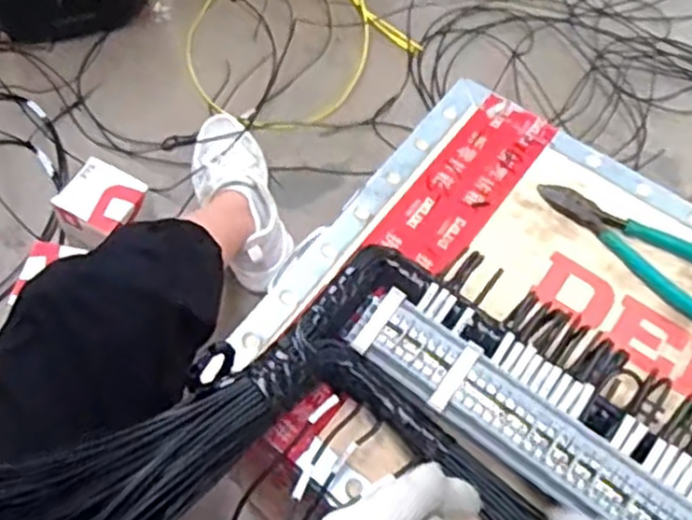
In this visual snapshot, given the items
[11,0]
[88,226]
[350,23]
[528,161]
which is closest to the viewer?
[528,161]

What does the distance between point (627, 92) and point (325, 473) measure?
84.7cm

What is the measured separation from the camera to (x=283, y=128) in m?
1.060

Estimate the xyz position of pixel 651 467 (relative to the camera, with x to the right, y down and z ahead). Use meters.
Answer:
(0.166, 0.112, 0.455)

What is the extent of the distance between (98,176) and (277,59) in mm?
368

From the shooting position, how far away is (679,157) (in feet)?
3.601

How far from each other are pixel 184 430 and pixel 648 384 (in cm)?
27.0

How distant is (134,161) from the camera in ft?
3.301

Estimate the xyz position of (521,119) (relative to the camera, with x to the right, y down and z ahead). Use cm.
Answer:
(13.9, -11.3, 60.6)

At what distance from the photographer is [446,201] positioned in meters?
0.564

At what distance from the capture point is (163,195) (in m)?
0.971

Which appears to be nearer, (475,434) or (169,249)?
(475,434)

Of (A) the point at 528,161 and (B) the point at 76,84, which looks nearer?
(A) the point at 528,161

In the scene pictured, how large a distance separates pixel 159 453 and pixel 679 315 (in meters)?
0.352

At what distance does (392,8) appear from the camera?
46.18 inches

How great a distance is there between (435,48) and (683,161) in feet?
1.264

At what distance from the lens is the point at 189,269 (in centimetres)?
66.6

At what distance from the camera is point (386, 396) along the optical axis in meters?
0.456

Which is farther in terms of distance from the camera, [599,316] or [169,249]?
[169,249]

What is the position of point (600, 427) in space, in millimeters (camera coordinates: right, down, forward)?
(144, 93, 466)

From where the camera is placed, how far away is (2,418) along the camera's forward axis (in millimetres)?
491

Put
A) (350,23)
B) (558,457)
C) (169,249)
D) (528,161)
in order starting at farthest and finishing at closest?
1. (350,23)
2. (169,249)
3. (528,161)
4. (558,457)

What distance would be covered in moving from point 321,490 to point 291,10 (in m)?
0.881
